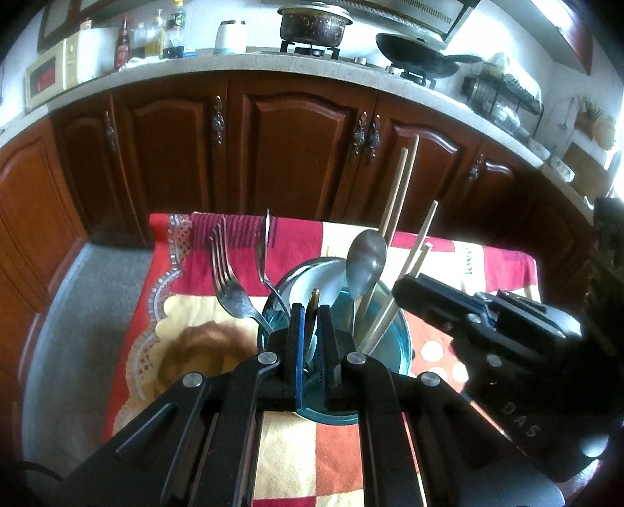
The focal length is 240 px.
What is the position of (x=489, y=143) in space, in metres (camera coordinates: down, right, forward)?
(-0.382, 0.618, 0.581)

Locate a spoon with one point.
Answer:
(364,265)

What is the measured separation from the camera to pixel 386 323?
17.0cm

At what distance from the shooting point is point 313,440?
20.3 cm

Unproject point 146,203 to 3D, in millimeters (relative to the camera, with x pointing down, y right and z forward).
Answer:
(-193, -608, 740)

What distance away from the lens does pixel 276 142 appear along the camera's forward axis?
24.66 inches

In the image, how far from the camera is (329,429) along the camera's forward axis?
0.702 feet

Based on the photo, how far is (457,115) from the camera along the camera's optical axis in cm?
51.7

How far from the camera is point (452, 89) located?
2.889 ft

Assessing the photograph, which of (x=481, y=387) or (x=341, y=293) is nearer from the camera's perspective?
(x=481, y=387)

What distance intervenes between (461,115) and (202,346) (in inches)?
32.59

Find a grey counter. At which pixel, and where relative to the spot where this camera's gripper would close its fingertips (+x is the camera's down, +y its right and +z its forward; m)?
(233,66), offset (-0.502, -0.184, 0.306)

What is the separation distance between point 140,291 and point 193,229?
0.727m

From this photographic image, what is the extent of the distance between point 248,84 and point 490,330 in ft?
2.196

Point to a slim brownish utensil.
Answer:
(314, 300)

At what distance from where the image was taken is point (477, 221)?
831 millimetres

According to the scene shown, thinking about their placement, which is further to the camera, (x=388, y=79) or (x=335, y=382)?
(x=388, y=79)

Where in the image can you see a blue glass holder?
[397,343]

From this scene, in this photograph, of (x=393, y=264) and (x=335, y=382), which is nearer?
(x=335, y=382)

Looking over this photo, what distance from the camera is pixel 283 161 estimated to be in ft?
2.199

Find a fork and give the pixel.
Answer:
[224,265]

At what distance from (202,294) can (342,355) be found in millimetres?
276
